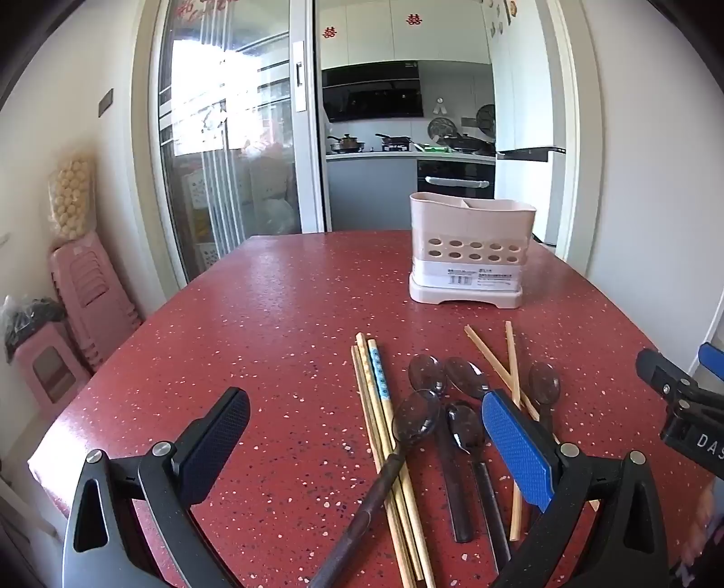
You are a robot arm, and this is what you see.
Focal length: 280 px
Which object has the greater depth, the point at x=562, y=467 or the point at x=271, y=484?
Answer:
the point at x=271, y=484
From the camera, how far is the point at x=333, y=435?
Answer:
194 millimetres
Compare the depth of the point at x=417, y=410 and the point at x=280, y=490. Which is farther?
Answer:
the point at x=417, y=410
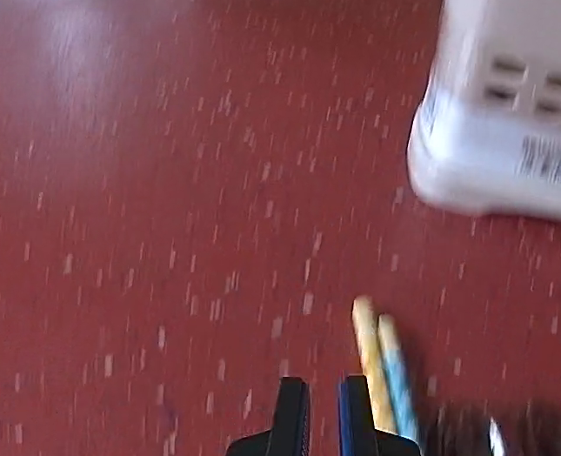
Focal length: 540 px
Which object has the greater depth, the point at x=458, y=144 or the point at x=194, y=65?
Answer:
the point at x=194, y=65
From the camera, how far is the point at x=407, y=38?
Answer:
416 millimetres
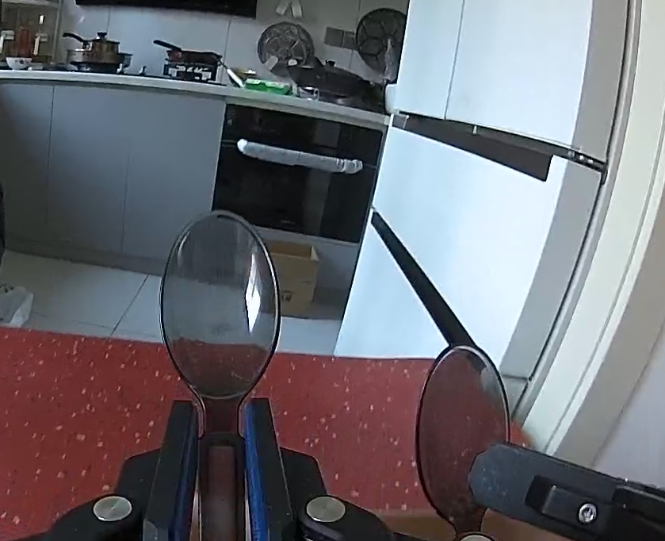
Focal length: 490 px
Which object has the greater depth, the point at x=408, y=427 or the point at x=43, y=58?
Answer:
the point at x=43, y=58
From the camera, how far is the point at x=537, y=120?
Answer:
566 millimetres
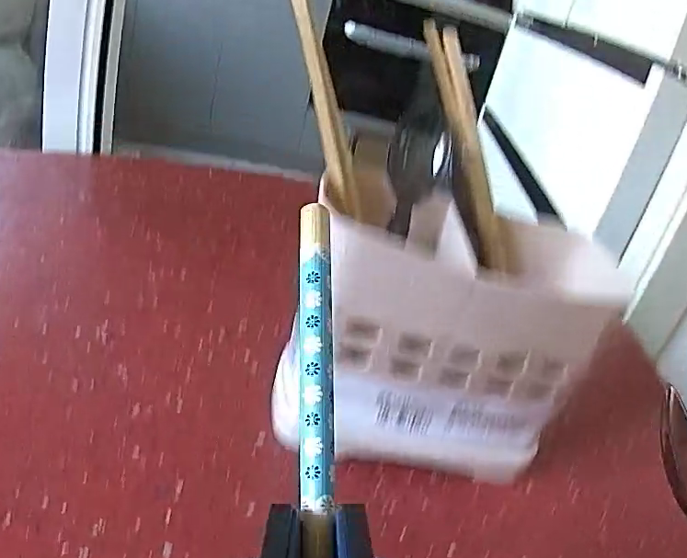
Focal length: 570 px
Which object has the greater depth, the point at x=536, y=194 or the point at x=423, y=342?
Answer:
the point at x=536, y=194
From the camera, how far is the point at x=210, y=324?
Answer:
366 millimetres
